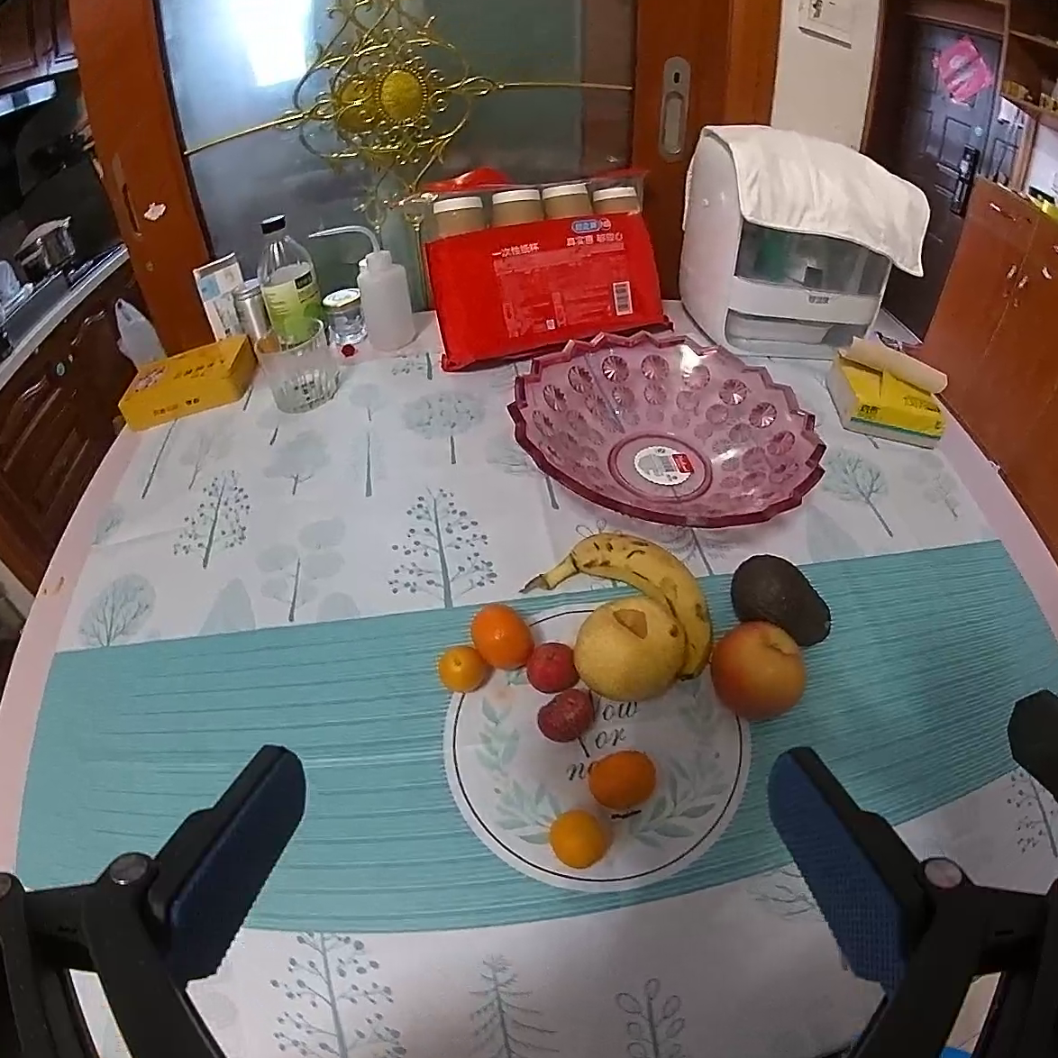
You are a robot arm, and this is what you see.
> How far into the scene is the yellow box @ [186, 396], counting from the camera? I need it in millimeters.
It's about 575 millimeters away.
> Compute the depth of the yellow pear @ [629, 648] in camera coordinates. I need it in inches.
Somewhere near 12.9 inches.
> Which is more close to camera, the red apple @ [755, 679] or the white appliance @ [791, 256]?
Should be the red apple.
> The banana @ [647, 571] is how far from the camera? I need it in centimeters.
Depth: 40.1 centimeters.
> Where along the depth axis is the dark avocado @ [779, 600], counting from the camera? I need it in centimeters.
35.7 centimeters or so.
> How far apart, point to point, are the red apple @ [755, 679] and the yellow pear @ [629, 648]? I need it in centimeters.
It comes to 8.3 centimeters.
